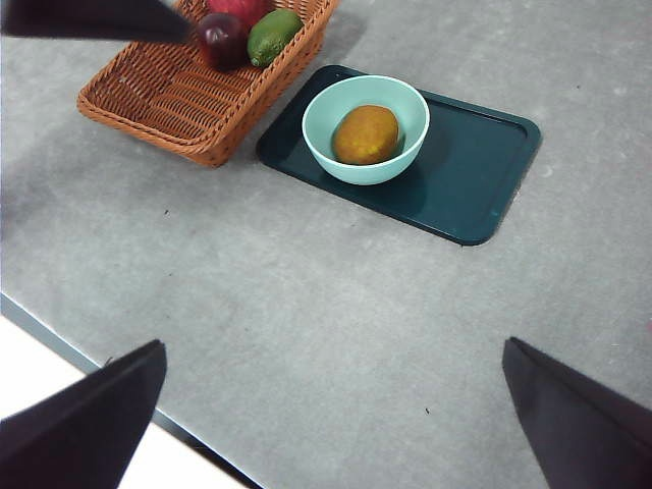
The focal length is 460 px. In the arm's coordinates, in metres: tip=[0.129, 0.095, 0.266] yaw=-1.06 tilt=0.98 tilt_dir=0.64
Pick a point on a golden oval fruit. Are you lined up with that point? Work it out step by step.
Golden oval fruit: at (367, 132)
Spot straight below the gripper: (396, 480)
Gap right in the image ≈ -0.003 m
Gap up in the image ≈ 0.291 m
Image right, in the arm's axes = (cos(yaw), sin(yaw)) = (cos(-1.06), sin(-1.06)) = (0.489, -0.872)
Image up, in the arm's axes = (-sin(yaw), cos(yaw)) = (0.872, 0.489)
Move = gap right × image right + gap up × image up = -0.003 × (0.489, -0.872) + 0.291 × (0.872, 0.489) = (0.252, 0.145) m
Target = tip + move = (0.129, 0.095) + (0.252, 0.145) = (0.381, 0.240) m
Distance to move = √(0.252² + 0.145²) = 0.291 m
Lined up (within 0.02 m)? 0.291 ≥ 0.02, so no
